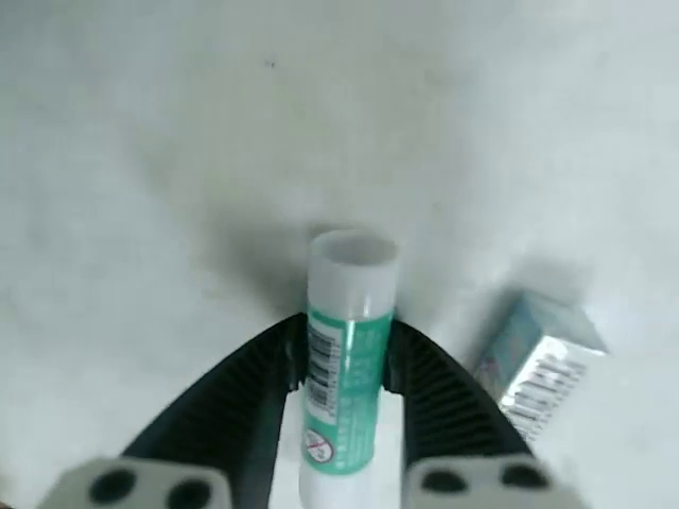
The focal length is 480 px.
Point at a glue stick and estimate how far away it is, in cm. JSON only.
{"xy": [346, 306], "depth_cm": 10.0}
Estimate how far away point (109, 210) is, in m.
0.117
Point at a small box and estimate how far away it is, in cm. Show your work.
Position in the image: (541, 361)
Endpoints: (498, 331), (571, 390)
Apparent size = sqrt((571 - 498)^2 + (390 - 331)^2) = 94 px
True size ≈ 2.1 cm
Depth = focal length * true size / apparent size = 480 * 2.1 / 94 = 10.7 cm
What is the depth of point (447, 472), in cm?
7.6
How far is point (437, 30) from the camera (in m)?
0.089
